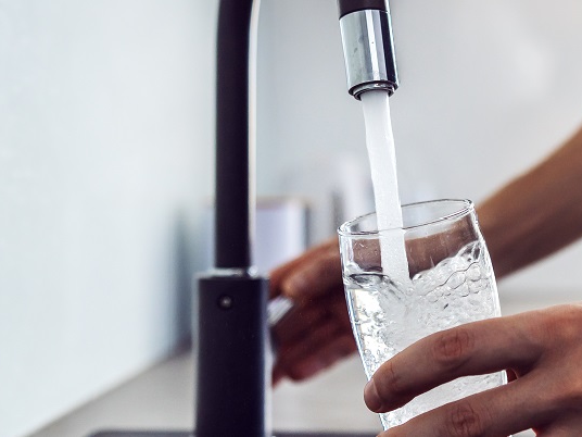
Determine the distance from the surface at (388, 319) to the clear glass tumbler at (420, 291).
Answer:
Straight line: 2.4 cm.
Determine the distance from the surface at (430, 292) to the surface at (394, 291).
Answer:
Straight line: 1.9 cm.
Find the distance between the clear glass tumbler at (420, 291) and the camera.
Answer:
About 55.5 cm.
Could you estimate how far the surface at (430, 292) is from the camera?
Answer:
55.8 cm, roughly.
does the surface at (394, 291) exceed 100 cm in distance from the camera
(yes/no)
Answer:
No
